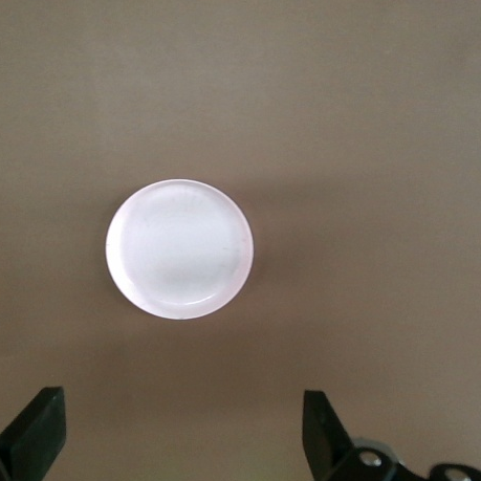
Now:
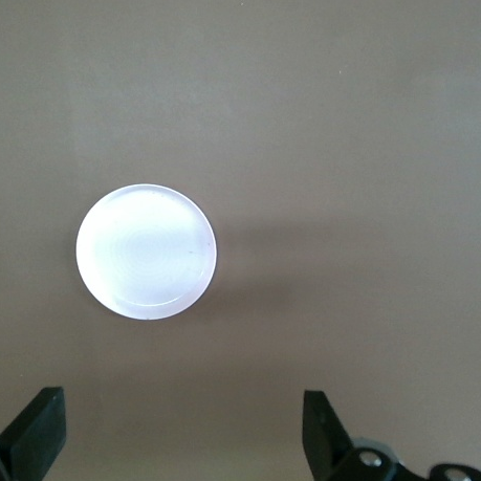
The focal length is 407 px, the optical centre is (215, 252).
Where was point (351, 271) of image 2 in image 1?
[392, 265]
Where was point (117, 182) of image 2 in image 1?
[147, 177]
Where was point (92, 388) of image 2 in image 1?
[125, 387]
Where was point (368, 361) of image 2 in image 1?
[407, 354]
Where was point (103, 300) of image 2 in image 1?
[136, 301]
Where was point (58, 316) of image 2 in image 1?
[88, 317]
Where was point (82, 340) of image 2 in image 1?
[114, 339]
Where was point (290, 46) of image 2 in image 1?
[333, 24]
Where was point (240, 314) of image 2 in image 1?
[276, 311]
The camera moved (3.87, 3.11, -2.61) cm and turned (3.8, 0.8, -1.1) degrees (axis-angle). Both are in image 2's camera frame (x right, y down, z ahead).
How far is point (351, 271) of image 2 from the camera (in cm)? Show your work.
Match in image 1: (392, 265)
Lens distortion: small
Without the rotation = (392, 265) rotated by (-3.8, -0.8, 1.1) degrees = (386, 295)
Disparity in x = 386 - 351 = 35 px
Pixels from centre = 386 - 215 = 171 px
Depth = (focal length × move right - pixels from centre × move ahead) / disparity = (407 × 3.87 - 171 × (-2.61)) / 35 = (1575.09 - (-446.31)) / 35 = 2021.4 / 35 = 57.8 cm
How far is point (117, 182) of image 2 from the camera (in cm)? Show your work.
Match in image 1: (147, 177)
Lens distortion: small
Without the rotation = (147, 177) rotated by (-3.8, -0.8, 1.1) degrees = (143, 203)
Disparity in x = 143 - 117 = 26 px
Pixels from centre = 143 - 215 = -72 px
Depth = (focal length × move right - pixels from centre × move ahead) / disparity = (407 × 3.87 - (-72) × (-2.61)) / 26 = (1575.09 - 187.92) / 26 = 1387.17 / 26 = 53.4 cm
